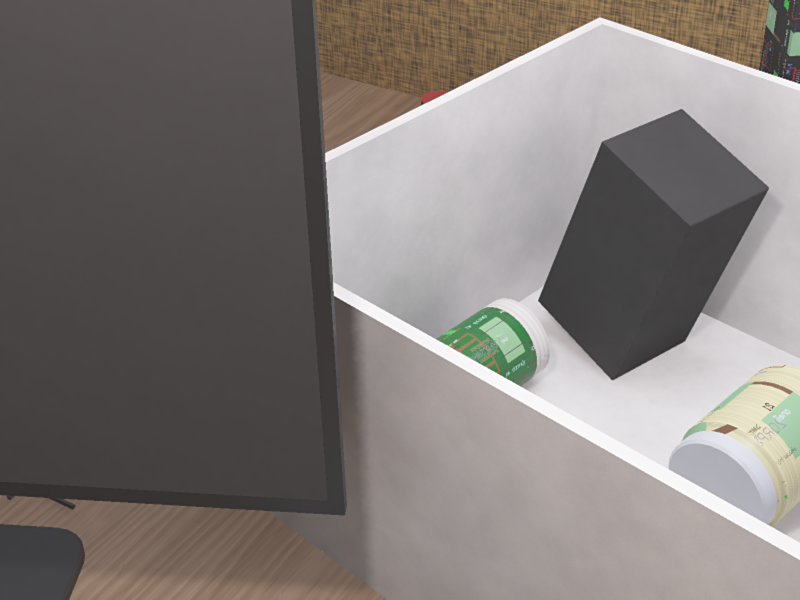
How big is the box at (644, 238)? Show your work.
Real size ≈ 19.1 cm
Edges: (584, 349), (704, 130)
Size in the image = √((704 − 584)² + (349 − 130)²) = 250 px
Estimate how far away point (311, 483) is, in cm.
72.4
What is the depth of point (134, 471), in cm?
73.3
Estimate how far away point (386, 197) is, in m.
0.924
